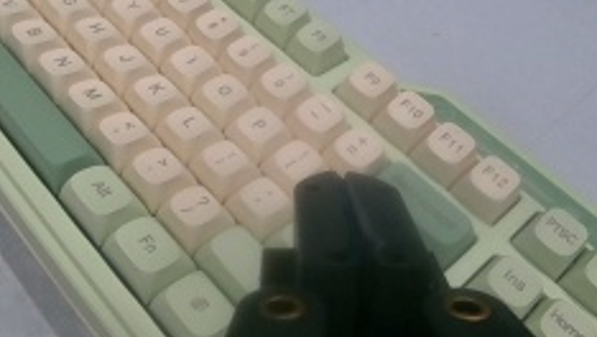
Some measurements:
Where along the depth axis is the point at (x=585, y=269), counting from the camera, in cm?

Approximately 16.8 cm

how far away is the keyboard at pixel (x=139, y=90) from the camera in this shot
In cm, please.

Approximately 19.1 cm

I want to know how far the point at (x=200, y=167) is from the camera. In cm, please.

Approximately 17.7 cm

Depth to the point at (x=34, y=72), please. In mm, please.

Approximately 195 mm

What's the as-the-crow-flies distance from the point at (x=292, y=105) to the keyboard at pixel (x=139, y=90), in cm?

Approximately 5.3 cm

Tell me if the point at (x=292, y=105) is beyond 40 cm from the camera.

No

